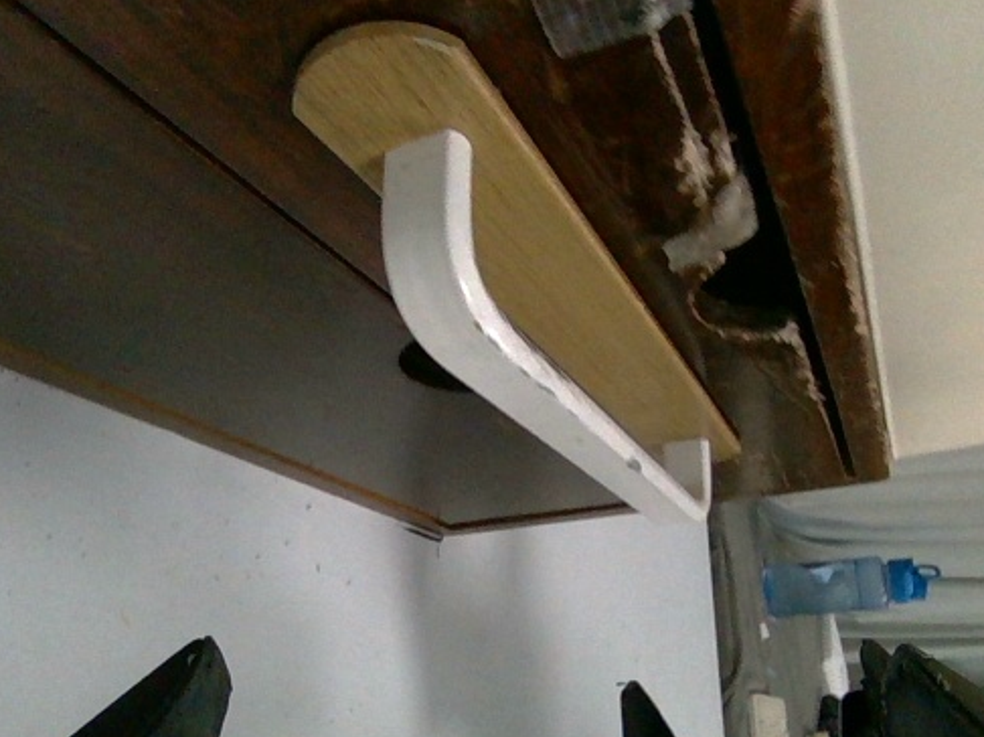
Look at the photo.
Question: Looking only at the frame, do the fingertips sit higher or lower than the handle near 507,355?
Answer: lower

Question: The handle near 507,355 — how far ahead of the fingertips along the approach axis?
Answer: about 0.049 m

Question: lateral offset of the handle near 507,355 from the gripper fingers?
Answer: 0.002 m left

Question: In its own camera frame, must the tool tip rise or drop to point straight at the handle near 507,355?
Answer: up

